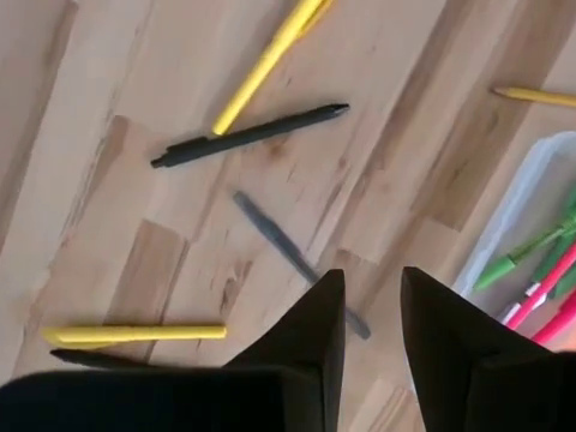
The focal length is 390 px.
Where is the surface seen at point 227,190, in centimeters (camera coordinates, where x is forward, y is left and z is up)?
(29.2, 4.3, 1.9)

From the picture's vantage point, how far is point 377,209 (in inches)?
11.14

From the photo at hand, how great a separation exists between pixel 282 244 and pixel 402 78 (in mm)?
147

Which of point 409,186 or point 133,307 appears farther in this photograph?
point 133,307

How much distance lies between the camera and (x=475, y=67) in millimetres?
256

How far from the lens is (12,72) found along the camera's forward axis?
29.0cm

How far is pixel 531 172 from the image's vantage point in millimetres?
261

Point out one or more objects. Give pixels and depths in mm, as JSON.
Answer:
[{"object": "supply box", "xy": [567, 228], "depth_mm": 251}, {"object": "grey pencil", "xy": [297, 261], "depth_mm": 296}]

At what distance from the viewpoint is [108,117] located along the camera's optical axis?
29.0 cm

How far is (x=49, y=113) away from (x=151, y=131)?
0.073 m

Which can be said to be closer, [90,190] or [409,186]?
[409,186]

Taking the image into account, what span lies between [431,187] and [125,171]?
0.224 m

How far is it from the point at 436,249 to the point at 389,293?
0.164 feet

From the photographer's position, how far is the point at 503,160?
0.266 metres

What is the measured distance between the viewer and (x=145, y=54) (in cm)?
27.8

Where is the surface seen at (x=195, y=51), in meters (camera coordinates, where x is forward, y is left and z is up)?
(0.274, 0.063, 0.113)

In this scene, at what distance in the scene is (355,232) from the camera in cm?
28.8
